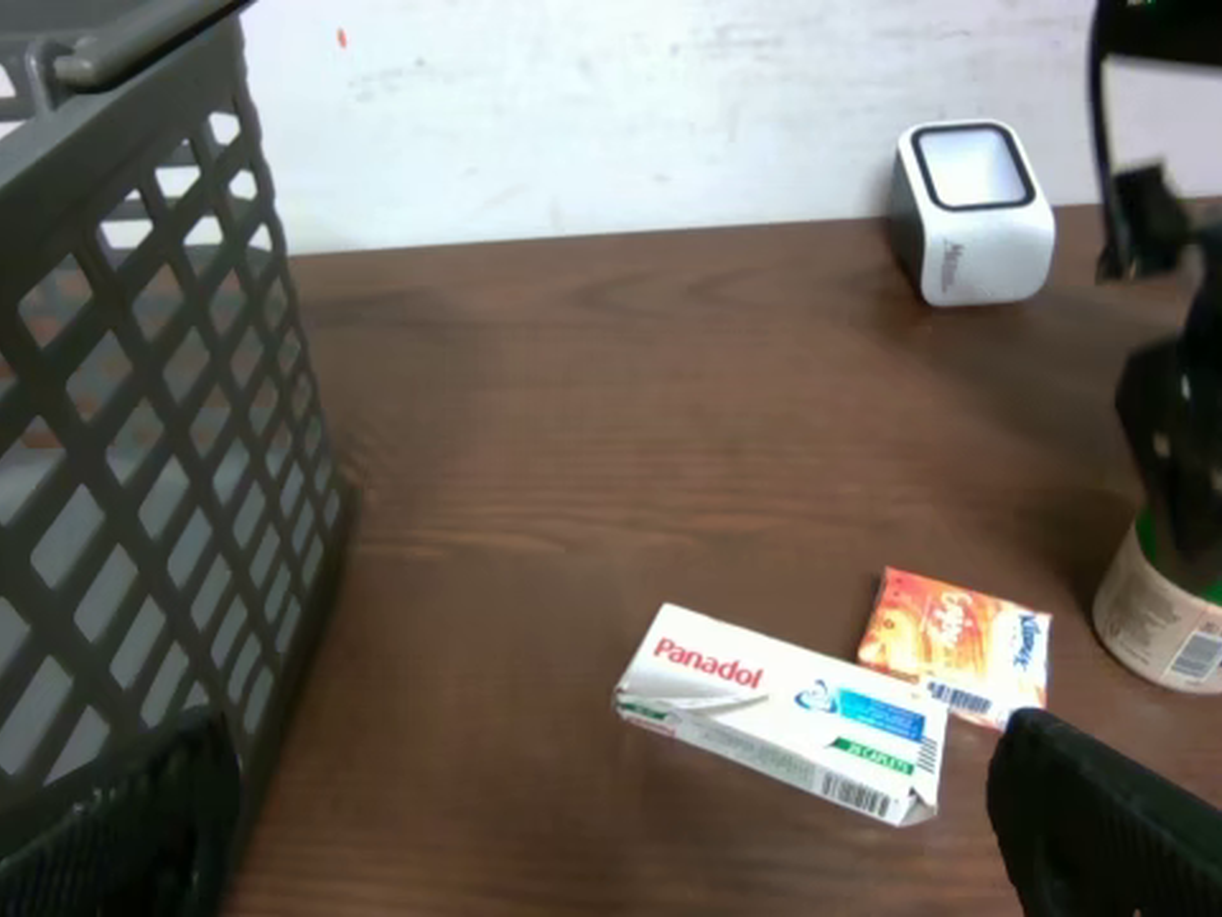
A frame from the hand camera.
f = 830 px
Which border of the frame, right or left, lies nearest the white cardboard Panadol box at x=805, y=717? Right
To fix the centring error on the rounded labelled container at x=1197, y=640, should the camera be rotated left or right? Right
